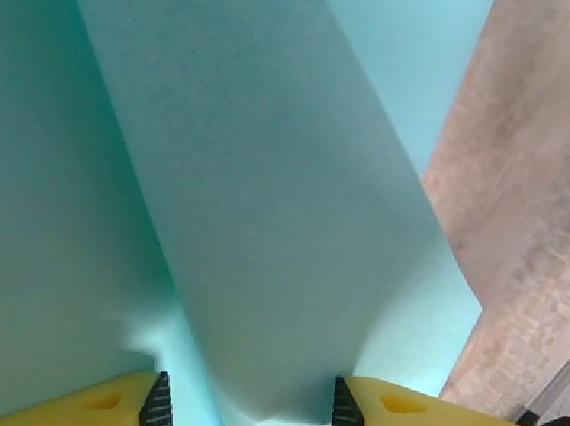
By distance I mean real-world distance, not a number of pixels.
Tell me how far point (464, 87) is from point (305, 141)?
7.0 centimetres

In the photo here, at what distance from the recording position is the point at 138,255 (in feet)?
0.247

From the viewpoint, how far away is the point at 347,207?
8.3cm

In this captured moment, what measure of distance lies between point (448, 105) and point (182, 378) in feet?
0.267

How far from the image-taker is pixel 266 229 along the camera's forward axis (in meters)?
0.079

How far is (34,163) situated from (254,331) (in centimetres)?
4.2

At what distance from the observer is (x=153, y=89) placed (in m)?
0.063

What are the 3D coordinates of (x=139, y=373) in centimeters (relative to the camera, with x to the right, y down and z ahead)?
(-2.3, 2.5, 8.8)

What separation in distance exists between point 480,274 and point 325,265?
0.138 meters

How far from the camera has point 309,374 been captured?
0.311ft

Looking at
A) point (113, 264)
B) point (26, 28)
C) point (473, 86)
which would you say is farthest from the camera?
point (473, 86)

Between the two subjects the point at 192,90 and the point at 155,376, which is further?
the point at 155,376

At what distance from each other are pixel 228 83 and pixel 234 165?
11 millimetres

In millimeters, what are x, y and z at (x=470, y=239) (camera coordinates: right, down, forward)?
(58, 8, 182)

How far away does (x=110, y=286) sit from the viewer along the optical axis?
0.075 m

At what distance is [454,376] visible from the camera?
0.247 meters

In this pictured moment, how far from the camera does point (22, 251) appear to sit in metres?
0.063

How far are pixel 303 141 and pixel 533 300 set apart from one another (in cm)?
26.1

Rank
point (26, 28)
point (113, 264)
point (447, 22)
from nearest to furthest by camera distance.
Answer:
point (26, 28) → point (113, 264) → point (447, 22)

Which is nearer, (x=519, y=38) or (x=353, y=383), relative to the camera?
(x=353, y=383)

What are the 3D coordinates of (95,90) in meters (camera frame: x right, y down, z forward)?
(-0.020, -0.013, 0.060)

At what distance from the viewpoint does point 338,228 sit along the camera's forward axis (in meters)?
0.084

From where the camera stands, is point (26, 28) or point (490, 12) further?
point (490, 12)
